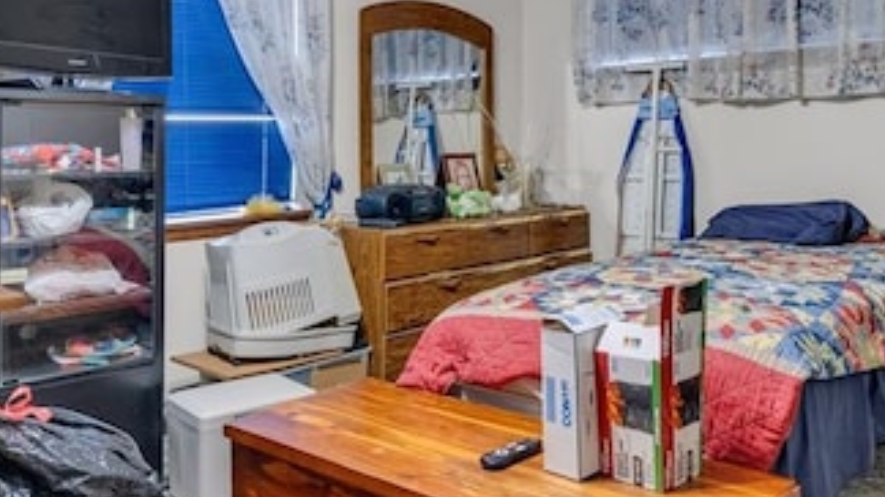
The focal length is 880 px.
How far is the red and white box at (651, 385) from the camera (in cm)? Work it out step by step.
Opposite edges: (670, 280), (663, 492)
Physical span parallel to the image plane ≈ 37.9 cm
Span in pixels = √((670 − 663)² + (492 − 280)²) = 212 px
Distance = focal length × physical span ÷ span in pixels = 880 × 37.9 ÷ 212 = 157.3 cm
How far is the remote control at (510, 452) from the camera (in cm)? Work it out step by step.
Opposite edges: (479, 466), (540, 440)
Physical span parallel to the image plane ≈ 13.3 cm
Span in pixels = √((540 − 479)² + (466 − 440)²) = 66 px
Distance = focal length × physical span ÷ span in pixels = 880 × 13.3 ÷ 66 = 177.3 cm
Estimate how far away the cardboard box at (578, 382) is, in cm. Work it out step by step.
Opposite edges: (580, 305), (562, 478)
Physical span parallel to the image plane ≈ 32.5 cm
Span in pixels = √((580 − 562)² + (478 − 305)²) = 174 px
Distance = focal length × physical span ÷ span in pixels = 880 × 32.5 ÷ 174 = 164.4 cm
